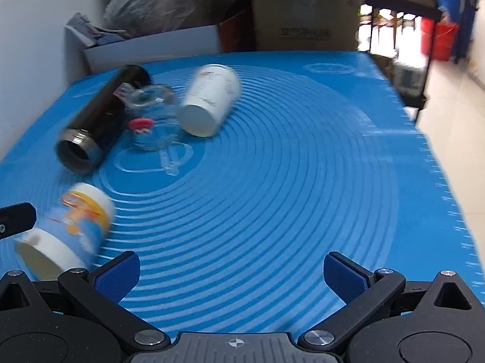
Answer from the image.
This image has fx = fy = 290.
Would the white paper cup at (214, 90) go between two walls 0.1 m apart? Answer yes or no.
Yes.
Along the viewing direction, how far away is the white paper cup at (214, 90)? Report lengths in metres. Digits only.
0.326
